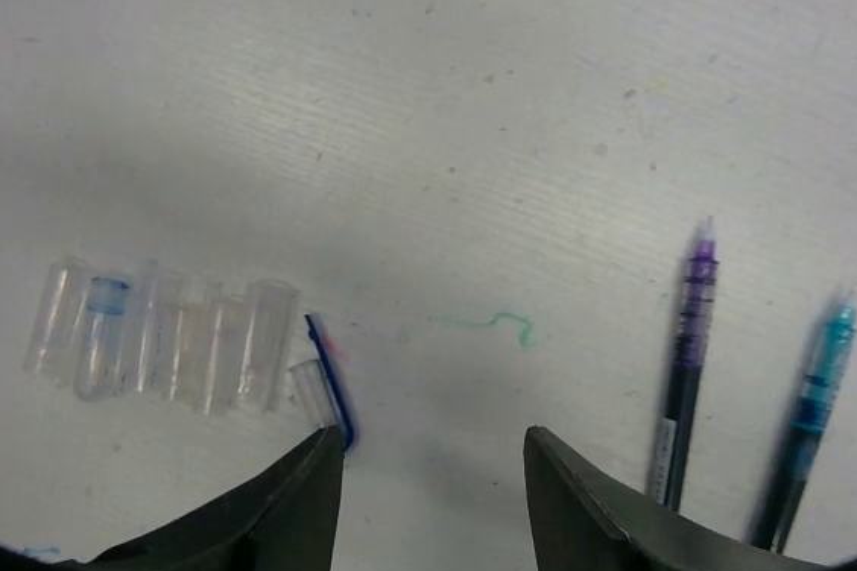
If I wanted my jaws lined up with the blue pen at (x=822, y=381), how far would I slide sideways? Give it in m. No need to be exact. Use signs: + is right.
+0.12

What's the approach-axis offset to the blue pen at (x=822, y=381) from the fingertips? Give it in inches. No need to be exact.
1

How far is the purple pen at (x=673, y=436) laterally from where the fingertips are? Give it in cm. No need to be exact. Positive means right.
+8

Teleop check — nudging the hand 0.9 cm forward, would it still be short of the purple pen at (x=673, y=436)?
yes

